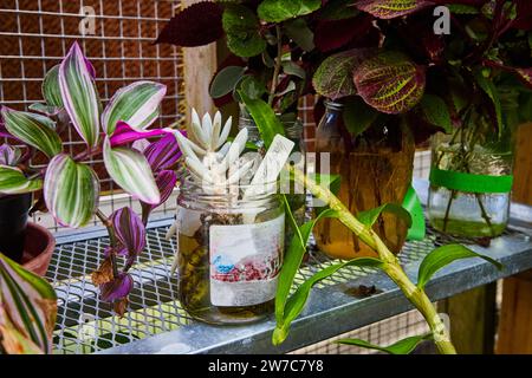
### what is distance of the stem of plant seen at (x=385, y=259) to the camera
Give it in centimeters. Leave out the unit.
74.3

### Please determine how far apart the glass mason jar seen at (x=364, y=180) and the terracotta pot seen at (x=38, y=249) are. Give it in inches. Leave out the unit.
13.3

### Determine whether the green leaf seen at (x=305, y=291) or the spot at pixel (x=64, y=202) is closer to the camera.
spot at pixel (x=64, y=202)

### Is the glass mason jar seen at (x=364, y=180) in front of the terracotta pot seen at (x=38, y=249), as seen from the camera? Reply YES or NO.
NO

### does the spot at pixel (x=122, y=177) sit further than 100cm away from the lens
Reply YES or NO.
NO

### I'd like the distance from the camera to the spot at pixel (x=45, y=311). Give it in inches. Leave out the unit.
23.9

